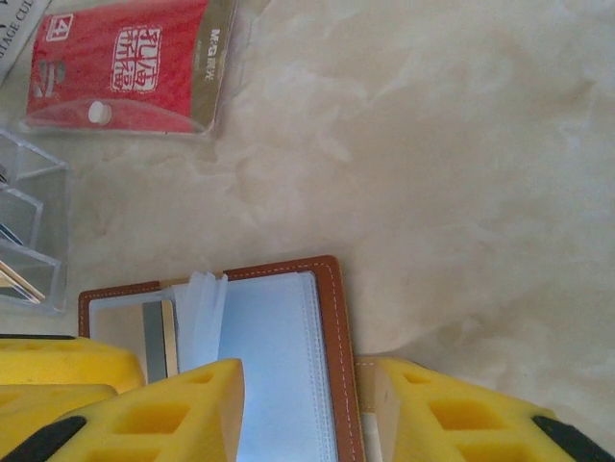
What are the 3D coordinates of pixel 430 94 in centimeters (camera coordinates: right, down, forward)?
(4.8, -5.4, 14.6)

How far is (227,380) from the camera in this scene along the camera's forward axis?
0.257 feet

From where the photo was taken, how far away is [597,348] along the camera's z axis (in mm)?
118

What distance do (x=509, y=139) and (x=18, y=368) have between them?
0.623 feet

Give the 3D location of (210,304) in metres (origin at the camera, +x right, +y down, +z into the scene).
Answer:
(-0.044, 0.031, 0.171)

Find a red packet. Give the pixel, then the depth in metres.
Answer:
[125,63], 0.210 metres

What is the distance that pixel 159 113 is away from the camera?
0.196 meters

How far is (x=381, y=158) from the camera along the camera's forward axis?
6.01 inches

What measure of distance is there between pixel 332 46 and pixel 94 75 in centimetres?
14.7

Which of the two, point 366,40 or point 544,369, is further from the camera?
point 366,40

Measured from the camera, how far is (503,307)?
0.130 metres

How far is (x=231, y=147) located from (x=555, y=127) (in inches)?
5.32

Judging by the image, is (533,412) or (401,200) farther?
(401,200)

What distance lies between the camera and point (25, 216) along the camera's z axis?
0.219 meters

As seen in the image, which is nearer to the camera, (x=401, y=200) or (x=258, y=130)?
(x=401, y=200)

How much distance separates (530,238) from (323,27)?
12.3 cm

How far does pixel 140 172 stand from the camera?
0.693ft

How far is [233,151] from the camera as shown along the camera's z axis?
0.184 metres
